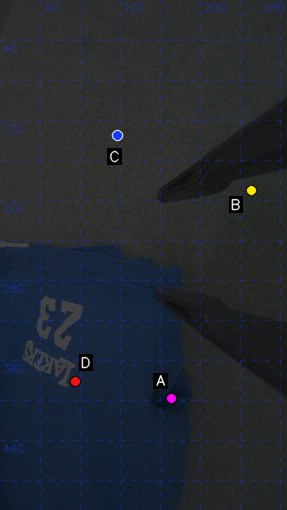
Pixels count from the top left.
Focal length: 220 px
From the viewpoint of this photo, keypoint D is 13.8 centimeters away.
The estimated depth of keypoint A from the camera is 12.7 centimeters.
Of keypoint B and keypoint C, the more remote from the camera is keypoint C.
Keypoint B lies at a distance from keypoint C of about 10.0 centimeters.
